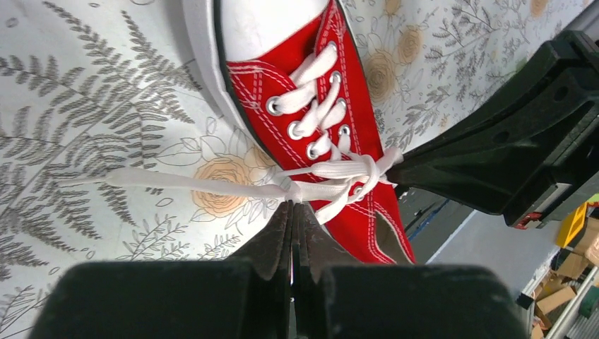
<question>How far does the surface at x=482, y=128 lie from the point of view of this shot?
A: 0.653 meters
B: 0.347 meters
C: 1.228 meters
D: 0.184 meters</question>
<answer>D</answer>
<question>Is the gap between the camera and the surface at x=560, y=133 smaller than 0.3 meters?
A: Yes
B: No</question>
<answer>A</answer>
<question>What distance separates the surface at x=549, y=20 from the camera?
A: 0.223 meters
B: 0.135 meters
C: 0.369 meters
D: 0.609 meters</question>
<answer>C</answer>
